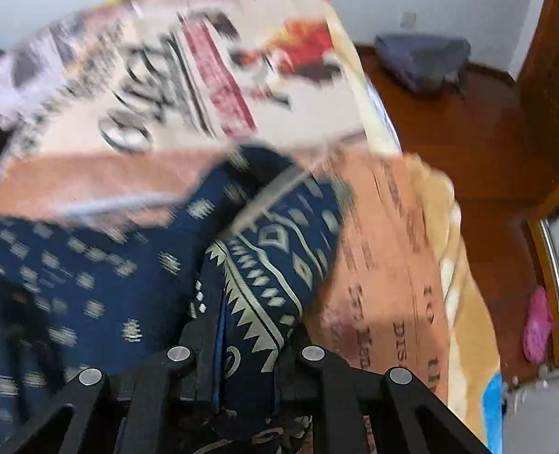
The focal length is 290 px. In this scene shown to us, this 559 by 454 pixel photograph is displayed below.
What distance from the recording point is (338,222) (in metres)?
0.162

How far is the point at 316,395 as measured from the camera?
68mm

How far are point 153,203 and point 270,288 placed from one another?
16.2cm

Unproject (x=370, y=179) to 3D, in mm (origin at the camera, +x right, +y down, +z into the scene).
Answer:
(67, -34, 199)

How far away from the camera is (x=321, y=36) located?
0.373 metres

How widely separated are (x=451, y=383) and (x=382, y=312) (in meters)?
0.078

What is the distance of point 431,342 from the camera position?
0.140m

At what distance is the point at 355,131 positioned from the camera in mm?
301

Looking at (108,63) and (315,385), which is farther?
(108,63)

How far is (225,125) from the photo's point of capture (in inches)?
11.64

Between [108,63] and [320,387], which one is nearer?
[320,387]

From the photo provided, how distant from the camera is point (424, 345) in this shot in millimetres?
137

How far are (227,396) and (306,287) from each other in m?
0.055

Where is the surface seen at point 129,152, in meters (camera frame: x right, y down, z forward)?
(-0.140, -0.072, 0.236)

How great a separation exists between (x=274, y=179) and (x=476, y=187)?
1.019m

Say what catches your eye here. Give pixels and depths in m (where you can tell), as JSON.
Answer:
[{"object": "patterned garment", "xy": [74, 275]}, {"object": "floor", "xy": [480, 145]}, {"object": "bag", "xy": [422, 57], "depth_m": 0.912}, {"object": "bed", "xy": [397, 247], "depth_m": 0.167}, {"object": "slipper", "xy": [538, 325]}]

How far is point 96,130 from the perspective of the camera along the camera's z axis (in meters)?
0.236

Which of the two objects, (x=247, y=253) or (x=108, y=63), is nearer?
(x=247, y=253)
